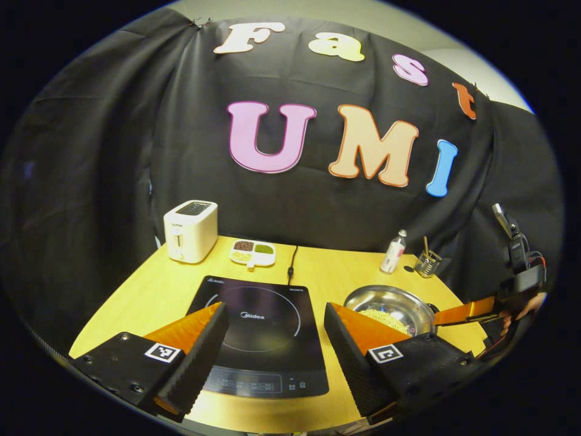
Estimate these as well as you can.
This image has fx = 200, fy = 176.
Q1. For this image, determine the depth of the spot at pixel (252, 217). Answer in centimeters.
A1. The estimated depth of the spot at pixel (252, 217) from the camera is 75 cm.

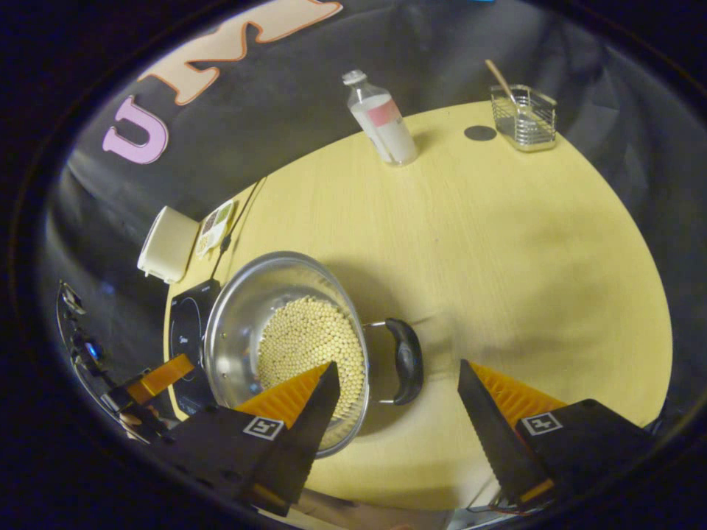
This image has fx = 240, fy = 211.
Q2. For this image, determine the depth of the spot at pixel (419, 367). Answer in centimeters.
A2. The estimated depth of the spot at pixel (419, 367) from the camera is 15 cm.

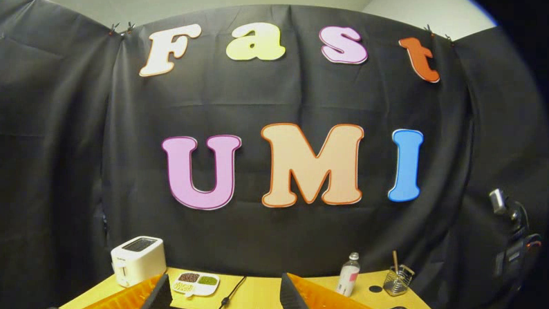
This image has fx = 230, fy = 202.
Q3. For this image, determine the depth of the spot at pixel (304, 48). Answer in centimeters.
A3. The estimated depth of the spot at pixel (304, 48) from the camera is 77 cm.

